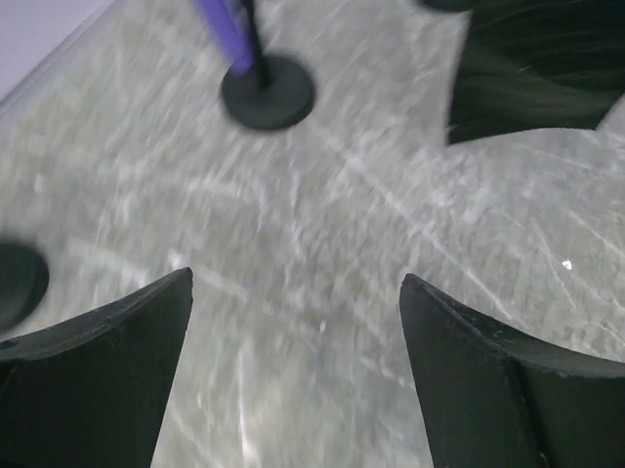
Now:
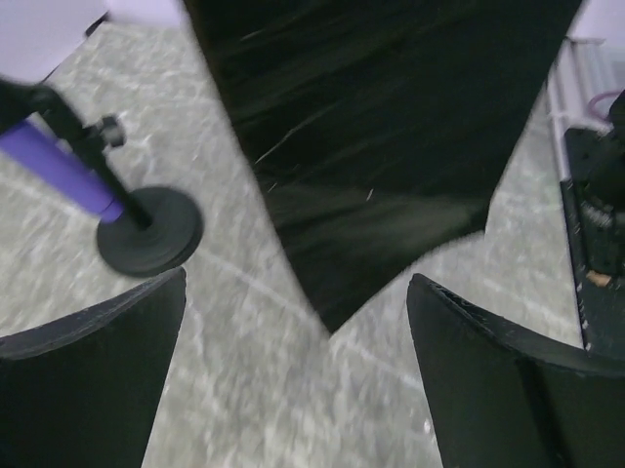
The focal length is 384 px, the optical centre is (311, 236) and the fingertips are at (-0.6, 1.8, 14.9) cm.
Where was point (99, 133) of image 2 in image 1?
out of view
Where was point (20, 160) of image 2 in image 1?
out of view
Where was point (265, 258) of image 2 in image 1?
[365, 141]
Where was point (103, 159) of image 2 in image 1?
[253, 8]
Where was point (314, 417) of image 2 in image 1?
[379, 281]
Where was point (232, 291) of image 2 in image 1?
[330, 162]
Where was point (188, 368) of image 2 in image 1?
[281, 214]
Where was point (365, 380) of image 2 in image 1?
[431, 264]
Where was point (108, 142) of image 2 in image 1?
out of view
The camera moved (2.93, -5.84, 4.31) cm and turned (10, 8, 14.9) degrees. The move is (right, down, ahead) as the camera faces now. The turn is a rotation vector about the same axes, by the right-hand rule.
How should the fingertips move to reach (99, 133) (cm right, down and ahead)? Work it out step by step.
Same point in image 1: out of view, so can't triangulate
Depth by eye ≈ 30.0 cm
Right of the camera ≈ -16.8 cm
Down from the camera ≈ -8.2 cm
Offset = (right, down, depth) − fingertips = (-16.8, -8.2, 30.0) − (-0.6, 1.8, 14.9) = (-16.2, -10.0, 15.1) cm
Between the fingers? no
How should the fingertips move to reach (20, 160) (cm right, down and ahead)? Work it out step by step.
Same point in image 1: out of view, so can't triangulate
Depth by eye ≈ 28.8 cm
Right of the camera ≈ -22.1 cm
Down from the camera ≈ -5.8 cm
Offset = (right, down, depth) − fingertips = (-22.1, -5.8, 28.8) − (-0.6, 1.8, 14.9) = (-21.5, -7.6, 13.9) cm
Between the fingers? no
